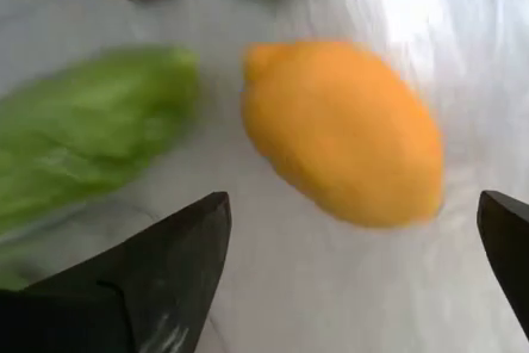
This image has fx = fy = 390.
Is the pale green leafy vegetable seen at <54, 142> to your left, gripper-wise? yes
Along the direction of approach, how far does the pale green leafy vegetable seen at <54, 142> lie ahead of the tips? roughly 2.1 cm
in gripper frame, up/down to the pale green leafy vegetable seen at <54, 142>? up by 1.2 cm
